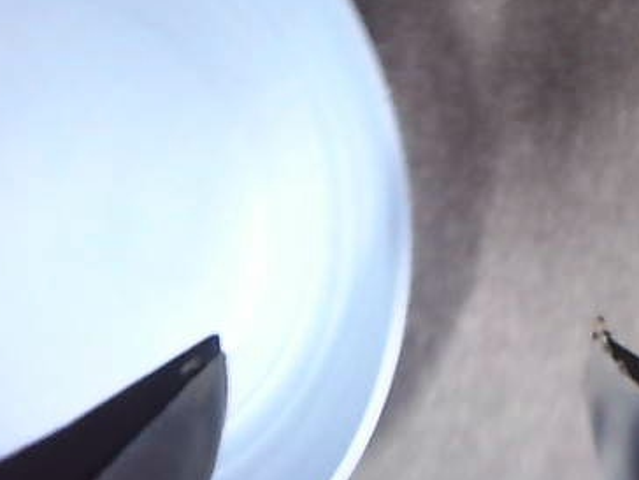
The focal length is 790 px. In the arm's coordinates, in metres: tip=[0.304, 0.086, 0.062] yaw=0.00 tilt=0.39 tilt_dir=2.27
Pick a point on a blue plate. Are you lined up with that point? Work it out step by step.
Blue plate: at (60, 171)
Spot straight below the gripper: (462, 300)
Offset right in the image ≈ -0.105 m
Offset up in the image ≈ 0.027 m
Image right, in the arm's axes = (cos(yaw), sin(yaw)) = (cos(0.00), sin(0.00)) = (1.000, 0.000)
Image up, in the arm's axes = (-sin(yaw), cos(yaw)) = (0.000, 1.000)
Move = offset right * image right + offset up * image up = -0.105 * (1.000, 0.000) + 0.027 * (0.000, 1.000) = (-0.105, 0.027) m
Goal = tip + move = (0.304, 0.086) + (-0.105, 0.027) = (0.199, 0.113) m
Distance to move = sqrt((-0.105)^2 + 0.027^2) = 0.108 m
Lined up (within 0.02 m)? 0.108 >= 0.02, so no
